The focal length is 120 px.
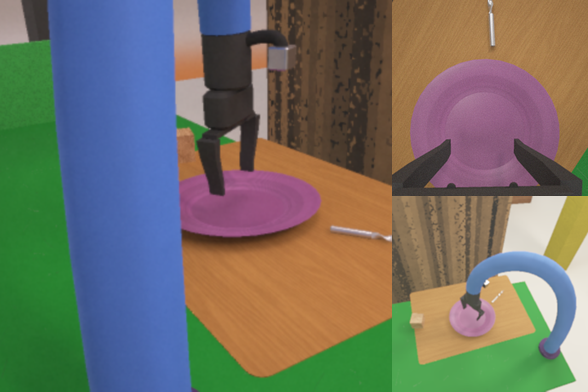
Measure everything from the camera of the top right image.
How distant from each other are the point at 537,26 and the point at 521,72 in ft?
0.246

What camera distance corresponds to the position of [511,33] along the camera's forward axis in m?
0.171

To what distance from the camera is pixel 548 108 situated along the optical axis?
0.536 ft

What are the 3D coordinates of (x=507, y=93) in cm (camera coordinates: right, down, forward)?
(2.4, -0.7, 16.9)

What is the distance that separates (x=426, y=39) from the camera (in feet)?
0.546

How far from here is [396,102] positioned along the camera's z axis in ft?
0.555

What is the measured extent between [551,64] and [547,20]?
2.47 inches

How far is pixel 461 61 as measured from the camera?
170 mm

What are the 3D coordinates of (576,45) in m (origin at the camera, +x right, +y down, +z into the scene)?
(0.124, -0.076, 0.176)

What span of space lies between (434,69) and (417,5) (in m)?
0.093

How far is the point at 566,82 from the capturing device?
0.585 ft

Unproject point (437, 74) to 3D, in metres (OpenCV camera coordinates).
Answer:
(-0.078, -0.035, 0.170)

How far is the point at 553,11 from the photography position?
0.565 feet

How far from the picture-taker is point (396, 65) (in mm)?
166

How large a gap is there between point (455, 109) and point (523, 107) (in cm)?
9.8

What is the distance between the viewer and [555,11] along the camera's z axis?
0.565ft
